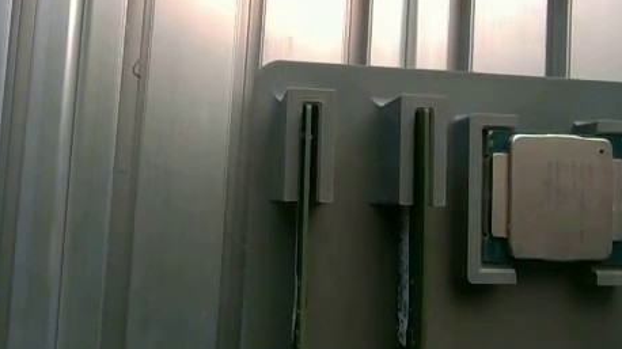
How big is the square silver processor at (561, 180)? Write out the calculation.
True size: about 4.3 cm
Endpoints: (561, 136), (561, 261)
Size in pixels = 261 - 136 = 125 px
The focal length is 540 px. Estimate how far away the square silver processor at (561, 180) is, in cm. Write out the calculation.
Depth = focal length * true size / size in pixels = 540 * 4.3 / 125 = 18.6 cm
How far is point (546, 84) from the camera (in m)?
0.199
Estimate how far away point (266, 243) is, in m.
0.188
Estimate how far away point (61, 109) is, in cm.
18.7
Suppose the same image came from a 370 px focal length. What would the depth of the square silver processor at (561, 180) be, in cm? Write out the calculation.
Depth = focal length * true size / size in pixels = 370 * 4.3 / 125 = 12.7 cm
